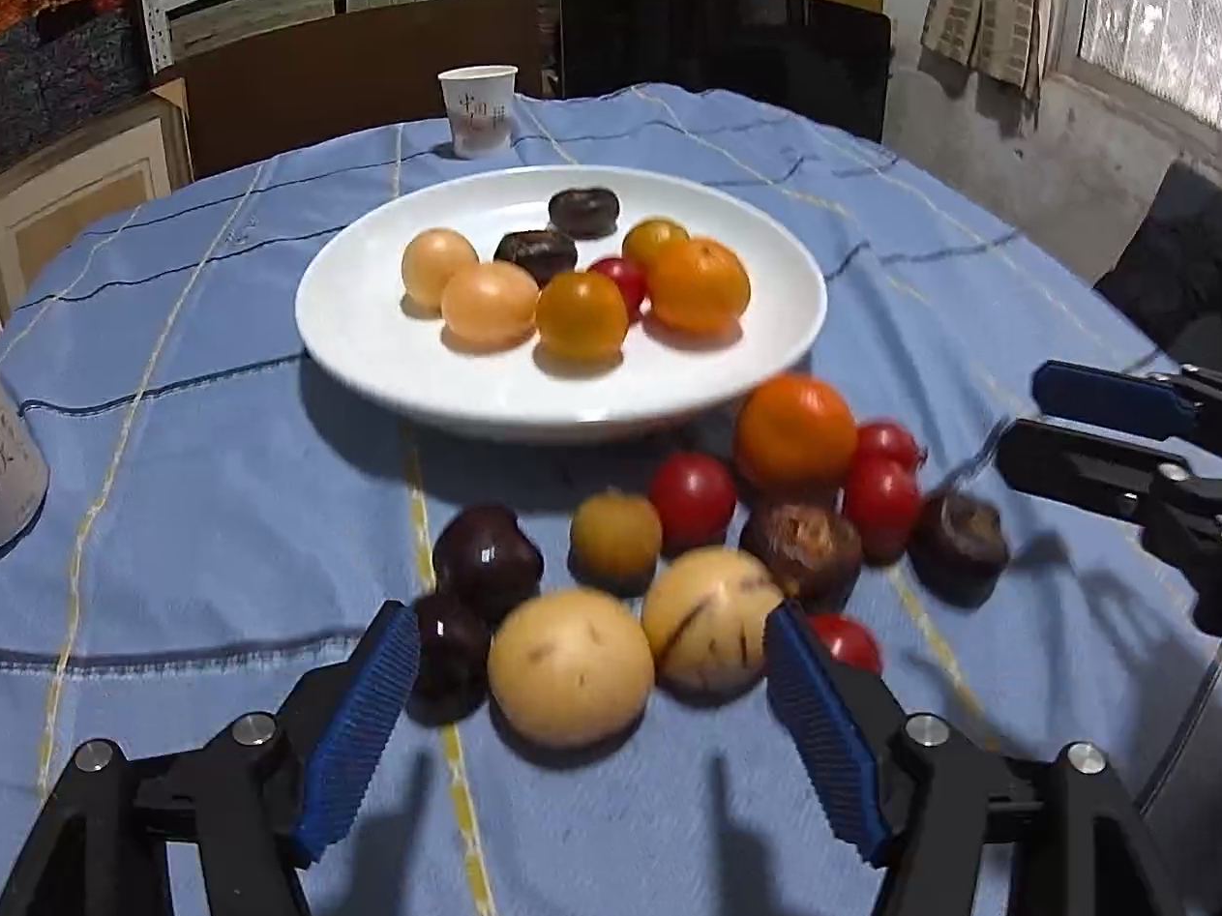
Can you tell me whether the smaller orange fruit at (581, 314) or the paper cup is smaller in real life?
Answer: The smaller orange fruit
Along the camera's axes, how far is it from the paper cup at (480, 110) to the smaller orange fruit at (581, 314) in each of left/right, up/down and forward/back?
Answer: 9.4 cm to the right, 25.5 cm down and 22.2 cm back
